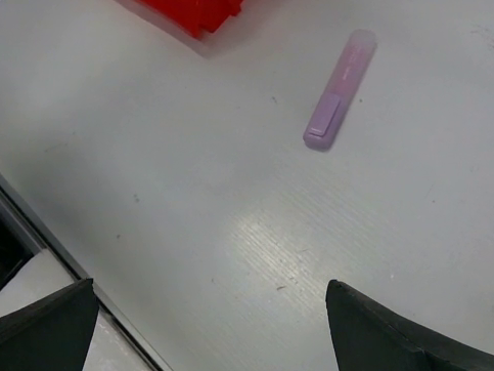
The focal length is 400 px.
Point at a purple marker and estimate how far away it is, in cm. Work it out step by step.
Position in the image: (356, 56)
Edge pixels: (328, 84), (354, 96)
Size in pixels = √((354 − 328)² + (96 − 84)²) = 29 px
Physical size ≈ 2.5 cm
Distance from the camera = focal length × physical size ÷ size in pixels = 400 × 2.5 ÷ 29 = 34.5 cm
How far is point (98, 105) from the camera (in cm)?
43.3
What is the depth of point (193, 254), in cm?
35.0
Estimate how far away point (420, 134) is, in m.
0.325
